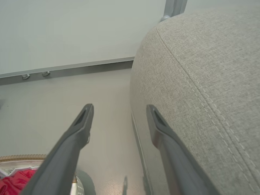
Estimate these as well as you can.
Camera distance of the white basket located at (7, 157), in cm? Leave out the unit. 25.6
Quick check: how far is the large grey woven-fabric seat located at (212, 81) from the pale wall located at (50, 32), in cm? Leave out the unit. 53.0
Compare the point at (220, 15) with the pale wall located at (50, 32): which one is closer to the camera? point at (220, 15)
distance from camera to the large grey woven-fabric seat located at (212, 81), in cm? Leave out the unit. 14.4
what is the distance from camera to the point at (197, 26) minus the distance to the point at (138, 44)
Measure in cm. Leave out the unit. -36.3
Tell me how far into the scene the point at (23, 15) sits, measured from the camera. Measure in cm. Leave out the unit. 38.7
